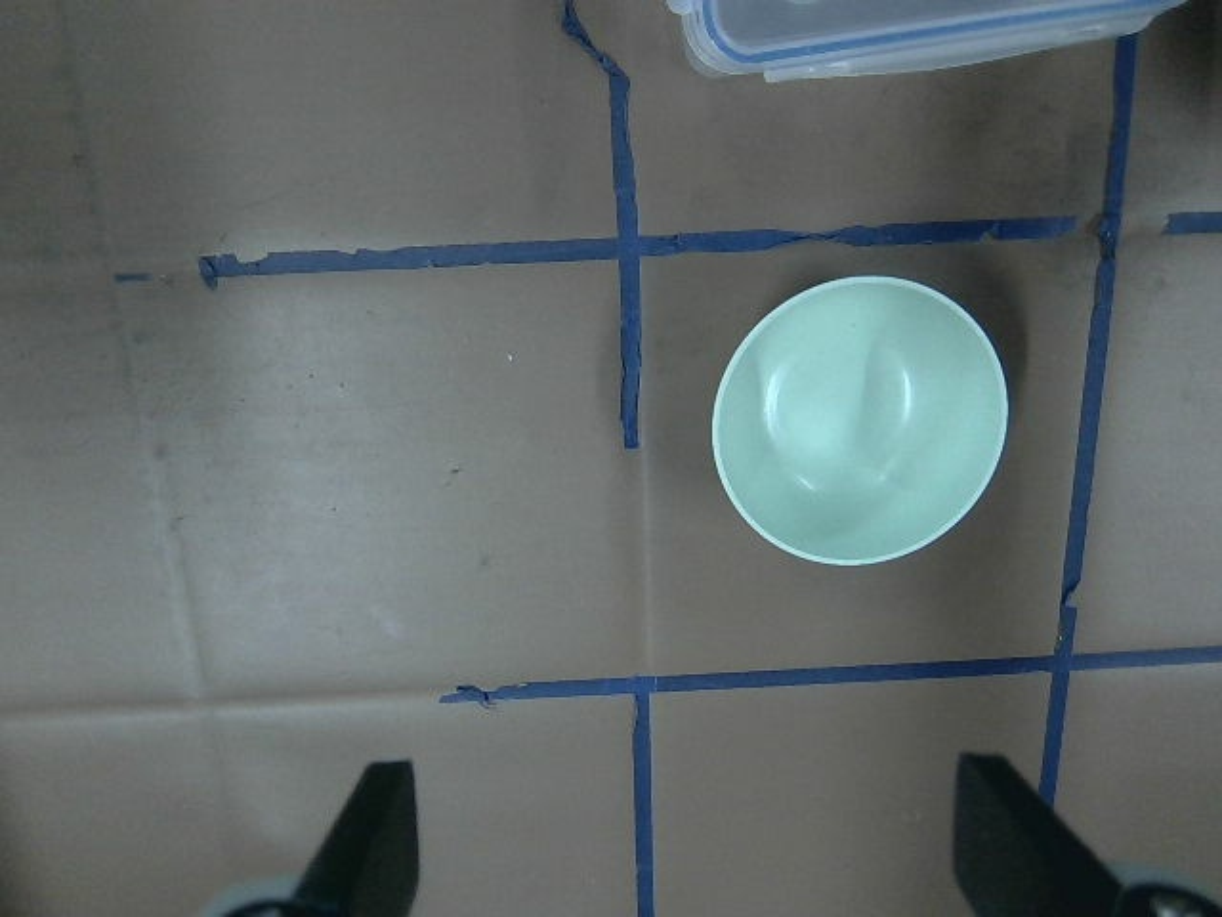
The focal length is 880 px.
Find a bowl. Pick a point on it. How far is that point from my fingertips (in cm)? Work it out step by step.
Where the fingertips would meet: at (682, 784), depth ~ 16.0 cm
Bowl: at (863, 409), depth ~ 45.3 cm
Ahead = object depth - fingertip depth = 45.3 - 16.0 = 29.3 cm
Right of the fingertips ~ 11.3 cm
Down from the fingertips ~ -8.2 cm
Straight-line distance = sqrt(ahead**2 + right**2 + down**2) = sqrt(29.3**2 + 11.3**2 + (-8.2)**2) = 32.5 cm
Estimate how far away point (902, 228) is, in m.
0.432
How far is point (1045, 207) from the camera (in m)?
0.431
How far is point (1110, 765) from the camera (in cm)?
51.6
